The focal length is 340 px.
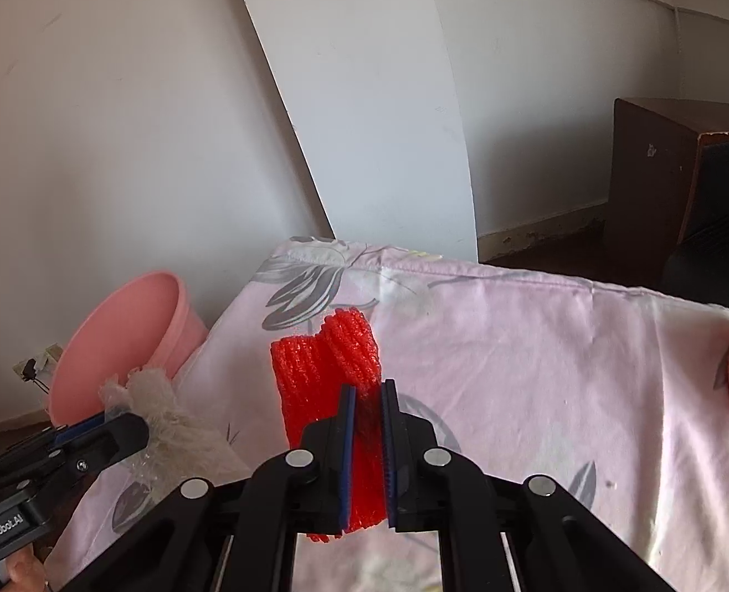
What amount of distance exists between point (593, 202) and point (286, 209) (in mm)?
967

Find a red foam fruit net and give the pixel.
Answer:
(330, 365)

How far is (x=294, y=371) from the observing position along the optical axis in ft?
0.466

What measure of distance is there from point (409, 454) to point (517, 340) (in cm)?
15.5

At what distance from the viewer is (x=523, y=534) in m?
0.058

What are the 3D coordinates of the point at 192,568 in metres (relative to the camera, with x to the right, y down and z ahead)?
(-0.033, 0.052, 0.043)

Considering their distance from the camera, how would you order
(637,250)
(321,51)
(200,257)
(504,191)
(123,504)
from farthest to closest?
1. (504,191)
2. (200,257)
3. (637,250)
4. (321,51)
5. (123,504)

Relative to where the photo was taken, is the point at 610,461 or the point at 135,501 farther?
the point at 135,501

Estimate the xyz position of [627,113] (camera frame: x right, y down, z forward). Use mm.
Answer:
(419, -296, 366)

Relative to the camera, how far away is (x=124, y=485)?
7.44 inches

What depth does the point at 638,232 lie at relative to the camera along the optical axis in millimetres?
454

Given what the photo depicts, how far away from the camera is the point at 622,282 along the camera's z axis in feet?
1.775

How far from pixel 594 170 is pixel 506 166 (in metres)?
0.349

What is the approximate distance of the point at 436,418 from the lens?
188mm

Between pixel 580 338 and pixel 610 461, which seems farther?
pixel 580 338

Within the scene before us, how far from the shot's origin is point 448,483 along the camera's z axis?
70 millimetres

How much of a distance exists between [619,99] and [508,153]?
0.427 m

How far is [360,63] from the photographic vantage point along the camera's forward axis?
43.1cm
